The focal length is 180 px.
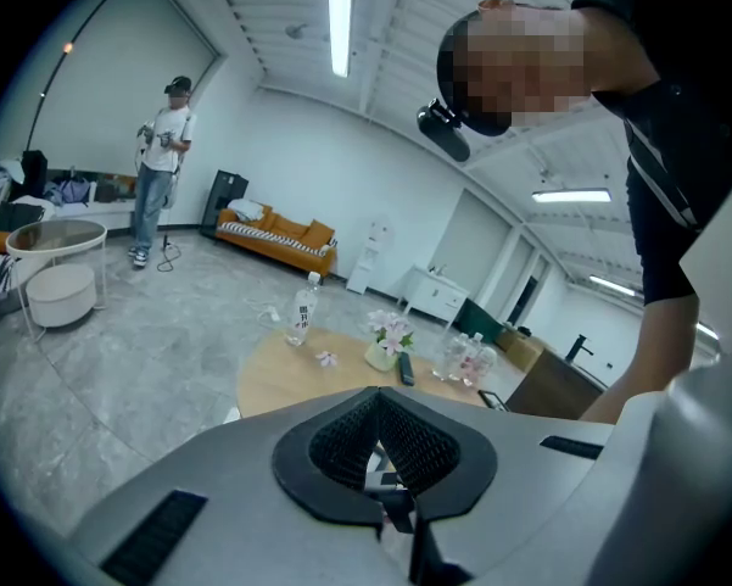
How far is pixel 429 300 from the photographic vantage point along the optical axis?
2.957 meters

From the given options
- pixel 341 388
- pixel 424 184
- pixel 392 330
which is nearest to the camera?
pixel 341 388

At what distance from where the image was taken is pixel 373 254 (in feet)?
9.108

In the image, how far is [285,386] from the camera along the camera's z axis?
14.79 inches

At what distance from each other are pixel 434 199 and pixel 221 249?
339.0 centimetres

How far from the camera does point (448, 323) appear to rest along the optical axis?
318.3cm

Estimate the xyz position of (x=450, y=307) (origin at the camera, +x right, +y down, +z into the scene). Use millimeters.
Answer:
(1478, 254, 3057)

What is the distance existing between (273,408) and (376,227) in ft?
8.965

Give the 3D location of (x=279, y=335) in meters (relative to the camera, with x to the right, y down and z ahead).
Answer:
(-0.271, 0.132, 0.541)

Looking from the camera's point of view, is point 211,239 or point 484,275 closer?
point 211,239

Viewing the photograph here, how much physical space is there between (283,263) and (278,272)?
0.475 m

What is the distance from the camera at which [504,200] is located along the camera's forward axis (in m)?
2.783

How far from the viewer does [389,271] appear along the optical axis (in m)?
3.205

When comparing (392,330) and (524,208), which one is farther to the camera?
(524,208)

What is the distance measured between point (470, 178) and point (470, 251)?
4.591ft

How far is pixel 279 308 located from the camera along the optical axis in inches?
60.03

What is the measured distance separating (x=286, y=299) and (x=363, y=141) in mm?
2678

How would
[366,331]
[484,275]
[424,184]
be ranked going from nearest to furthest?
[366,331]
[424,184]
[484,275]

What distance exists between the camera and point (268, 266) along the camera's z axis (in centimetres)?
235.1

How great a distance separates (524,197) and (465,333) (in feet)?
9.152

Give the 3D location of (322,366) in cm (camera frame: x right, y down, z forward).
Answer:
(-12.5, 20.7, 49.5)

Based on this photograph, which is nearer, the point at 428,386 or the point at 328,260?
the point at 428,386

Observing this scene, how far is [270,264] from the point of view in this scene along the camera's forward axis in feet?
8.029
